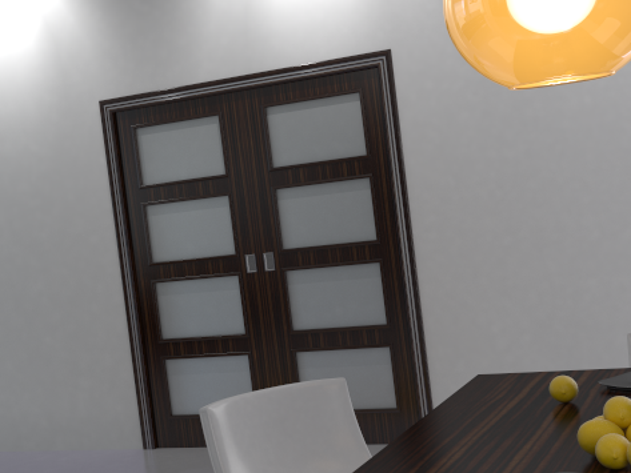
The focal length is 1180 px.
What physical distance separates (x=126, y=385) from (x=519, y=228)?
2469 millimetres

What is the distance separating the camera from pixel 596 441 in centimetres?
245

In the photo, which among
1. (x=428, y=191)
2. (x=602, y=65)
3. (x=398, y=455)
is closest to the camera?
(x=602, y=65)

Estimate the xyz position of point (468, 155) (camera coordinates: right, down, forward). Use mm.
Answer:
(761, -407, 6064)

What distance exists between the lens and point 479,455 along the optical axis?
8.56ft

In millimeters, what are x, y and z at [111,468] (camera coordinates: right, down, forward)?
(-1127, 1286, 6453)

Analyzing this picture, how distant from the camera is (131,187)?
6.79 m

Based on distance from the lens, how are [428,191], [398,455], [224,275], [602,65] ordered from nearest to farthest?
[602,65]
[398,455]
[428,191]
[224,275]

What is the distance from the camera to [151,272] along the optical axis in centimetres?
679

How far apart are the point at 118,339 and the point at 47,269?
2.05 feet

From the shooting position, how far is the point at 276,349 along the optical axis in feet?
21.5

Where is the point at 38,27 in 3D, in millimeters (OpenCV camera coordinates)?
(-1643, -1245, 6906)

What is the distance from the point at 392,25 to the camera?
20.2 ft

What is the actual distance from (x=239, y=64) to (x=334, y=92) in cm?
56

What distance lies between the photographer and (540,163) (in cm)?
595

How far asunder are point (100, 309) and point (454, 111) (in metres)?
2.38

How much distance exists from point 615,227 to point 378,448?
1.66 metres

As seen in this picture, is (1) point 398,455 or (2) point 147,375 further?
(2) point 147,375

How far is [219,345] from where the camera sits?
263 inches

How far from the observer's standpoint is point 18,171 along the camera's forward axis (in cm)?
704

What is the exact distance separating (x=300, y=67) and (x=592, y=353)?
2.08 meters

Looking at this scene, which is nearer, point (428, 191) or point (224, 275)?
point (428, 191)

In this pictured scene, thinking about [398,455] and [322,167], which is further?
[322,167]
